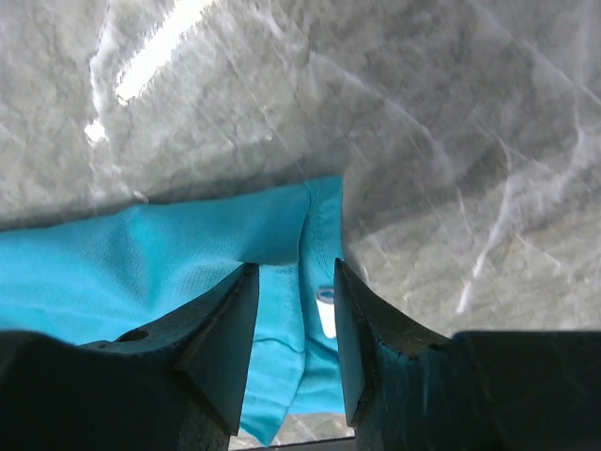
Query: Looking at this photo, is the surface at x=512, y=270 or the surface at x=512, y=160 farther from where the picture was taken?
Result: the surface at x=512, y=270
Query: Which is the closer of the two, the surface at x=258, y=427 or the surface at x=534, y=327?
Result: the surface at x=534, y=327
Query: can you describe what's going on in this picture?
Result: a black two-fingered gripper is reaching over a folded teal cloth that has a small white tag on it. the cloth is lying on a shiny grey surface with pale veins running through it. there's a bright reflection of light near the top left.
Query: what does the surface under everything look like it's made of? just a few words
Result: grey marble or a marble-look material
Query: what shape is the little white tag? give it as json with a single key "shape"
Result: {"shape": "rectangle"}
